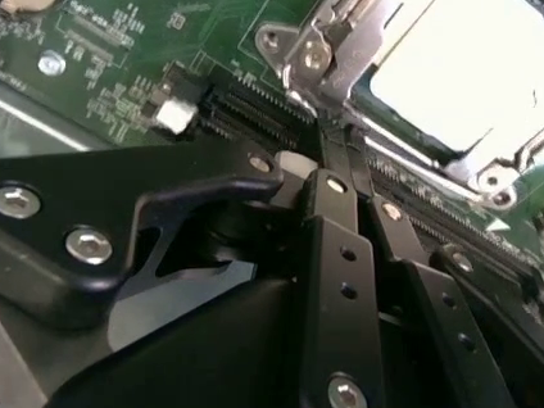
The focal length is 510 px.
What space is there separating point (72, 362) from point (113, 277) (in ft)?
0.038

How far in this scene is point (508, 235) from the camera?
179 mm

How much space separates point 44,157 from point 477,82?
0.112 meters

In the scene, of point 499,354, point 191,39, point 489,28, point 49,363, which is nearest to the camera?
point 49,363

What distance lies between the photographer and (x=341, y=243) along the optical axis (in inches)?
3.74

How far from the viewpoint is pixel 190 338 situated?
70 millimetres

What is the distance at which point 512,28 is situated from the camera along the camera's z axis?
0.417 feet

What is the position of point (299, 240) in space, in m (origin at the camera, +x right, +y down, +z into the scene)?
(0.005, 0.007, 0.099)

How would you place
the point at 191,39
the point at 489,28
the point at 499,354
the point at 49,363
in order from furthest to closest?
the point at 191,39, the point at 489,28, the point at 499,354, the point at 49,363

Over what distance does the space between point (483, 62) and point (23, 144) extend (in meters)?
0.138

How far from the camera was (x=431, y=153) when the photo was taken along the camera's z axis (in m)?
0.159

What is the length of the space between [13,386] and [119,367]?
0.64 inches

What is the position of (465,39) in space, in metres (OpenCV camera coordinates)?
(0.051, -0.044, 0.130)

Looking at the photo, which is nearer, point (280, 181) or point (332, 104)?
point (280, 181)

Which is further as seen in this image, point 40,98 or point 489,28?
point 40,98

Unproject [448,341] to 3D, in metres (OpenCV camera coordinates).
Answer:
(0.028, 0.022, 0.081)

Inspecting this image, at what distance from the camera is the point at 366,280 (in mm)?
88

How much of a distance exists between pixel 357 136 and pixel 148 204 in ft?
0.280

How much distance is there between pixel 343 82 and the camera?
14.3cm

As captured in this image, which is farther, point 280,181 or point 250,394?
point 280,181

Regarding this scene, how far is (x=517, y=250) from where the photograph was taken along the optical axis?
0.183 metres

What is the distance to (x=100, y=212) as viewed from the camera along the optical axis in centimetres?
7.8
